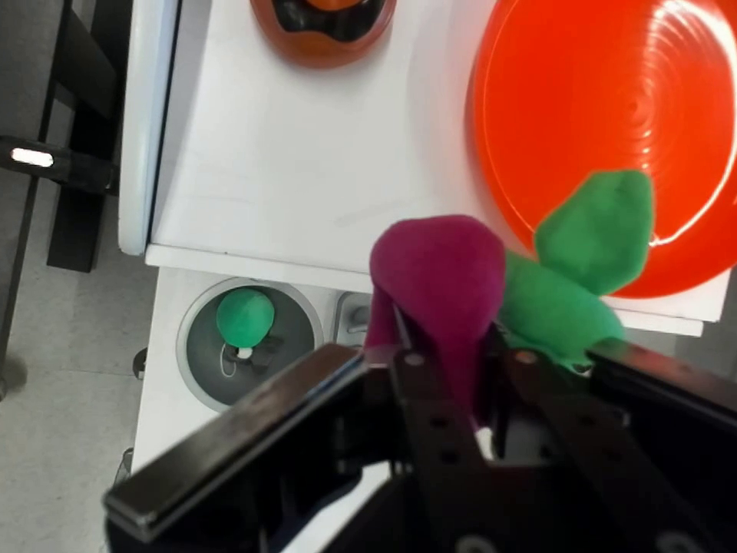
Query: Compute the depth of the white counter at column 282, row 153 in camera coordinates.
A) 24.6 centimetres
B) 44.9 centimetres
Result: A) 24.6 centimetres
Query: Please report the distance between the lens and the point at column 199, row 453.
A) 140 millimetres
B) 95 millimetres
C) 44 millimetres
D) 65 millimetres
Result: B) 95 millimetres
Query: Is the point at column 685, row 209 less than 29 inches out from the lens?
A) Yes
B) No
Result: A) Yes
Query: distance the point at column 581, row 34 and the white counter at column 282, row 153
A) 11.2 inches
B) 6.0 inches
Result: B) 6.0 inches
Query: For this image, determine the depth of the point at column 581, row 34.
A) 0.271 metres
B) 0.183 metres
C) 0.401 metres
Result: A) 0.271 metres
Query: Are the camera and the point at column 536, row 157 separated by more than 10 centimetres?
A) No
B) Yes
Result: B) Yes
